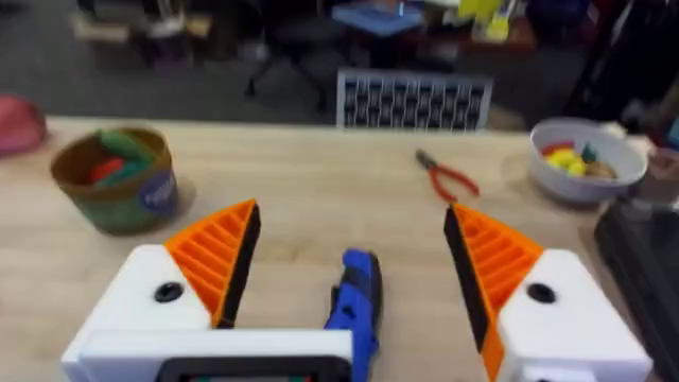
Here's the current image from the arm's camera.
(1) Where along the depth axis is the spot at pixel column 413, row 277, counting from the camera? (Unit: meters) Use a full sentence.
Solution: The z-distance from the camera to the spot at pixel column 413, row 277 is 0.471 m.
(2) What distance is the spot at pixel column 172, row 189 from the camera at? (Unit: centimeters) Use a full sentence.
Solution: The spot at pixel column 172, row 189 is at a depth of 53.3 cm.
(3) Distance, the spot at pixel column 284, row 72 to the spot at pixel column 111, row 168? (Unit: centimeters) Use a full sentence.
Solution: The spot at pixel column 284, row 72 and the spot at pixel column 111, row 168 sit about 262.5 cm from each other.
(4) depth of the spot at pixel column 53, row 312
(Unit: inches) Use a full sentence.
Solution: The spot at pixel column 53, row 312 is at a depth of 17.2 in.
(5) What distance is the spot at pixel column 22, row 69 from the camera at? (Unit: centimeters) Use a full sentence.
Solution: In this image, the depth of the spot at pixel column 22, row 69 is roughly 309.5 cm.
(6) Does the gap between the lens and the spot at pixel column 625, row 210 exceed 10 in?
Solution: yes
